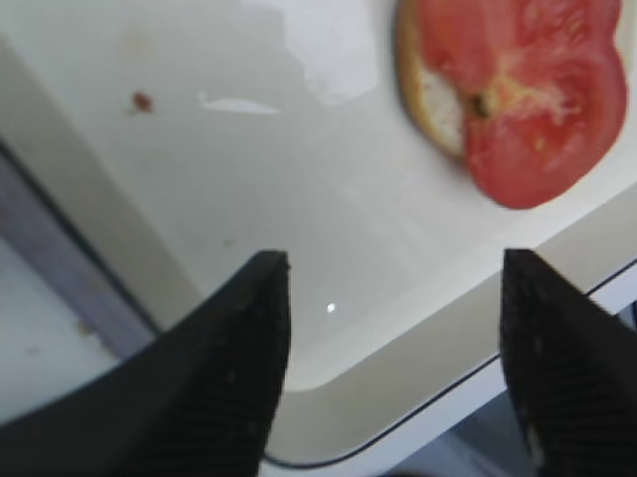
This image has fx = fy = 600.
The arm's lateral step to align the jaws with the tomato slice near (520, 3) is 3.3 centimetres to the right.
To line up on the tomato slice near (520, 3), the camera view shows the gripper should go up.
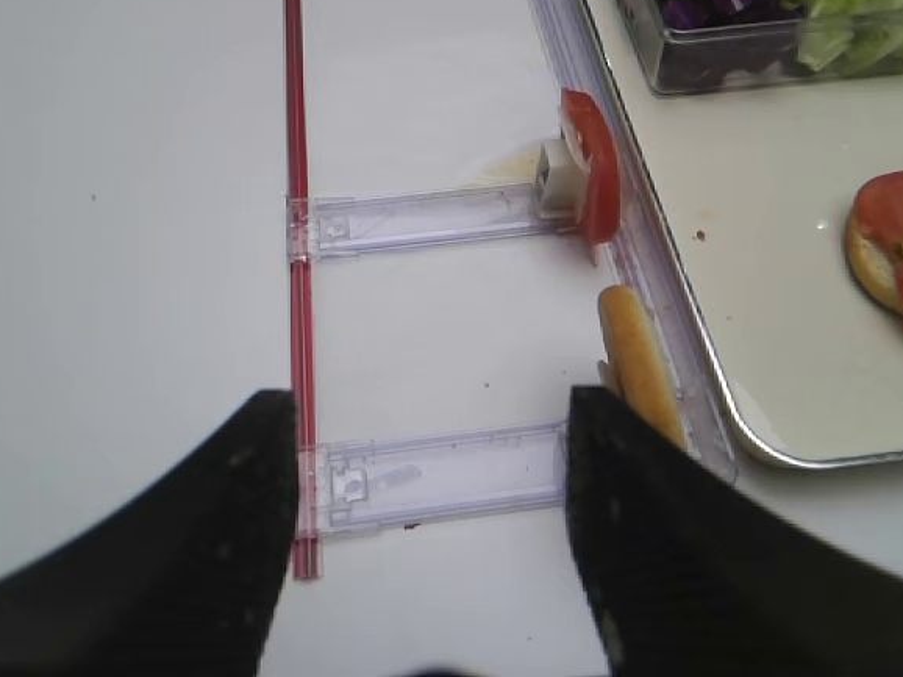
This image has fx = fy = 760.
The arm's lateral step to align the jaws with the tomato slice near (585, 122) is 7.7 centimetres to the right.
